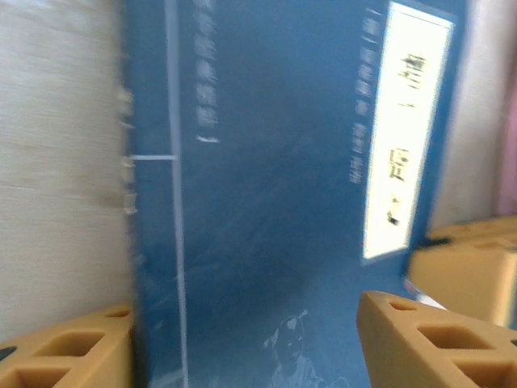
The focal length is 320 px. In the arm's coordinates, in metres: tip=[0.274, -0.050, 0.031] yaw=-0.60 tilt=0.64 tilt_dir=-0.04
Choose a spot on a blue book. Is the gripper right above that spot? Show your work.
Blue book: at (275, 202)
Spot straight below the gripper: (257, 306)
Gap right in the image ≈ 0.005 m
Gap up in the image ≈ 0.031 m
Image right, in the arm's axes = (cos(yaw), sin(yaw)) = (cos(-0.60), sin(-0.60)) = (0.825, -0.565)
Image up, in the arm's axes = (-sin(yaw), cos(yaw)) = (0.565, 0.825)
Move = gap right × image right + gap up × image up = 0.005 × (0.825, -0.565) + 0.031 × (0.565, 0.825) = (0.022, 0.023) m
Goal = tip + move = (0.274, -0.050) + (0.022, 0.023) = (0.296, -0.027) m
Length of the move = √(0.022² + 0.023²) = 0.032 m
Lined up (within 0.02 m)? 0.032 ≥ 0.02, so no
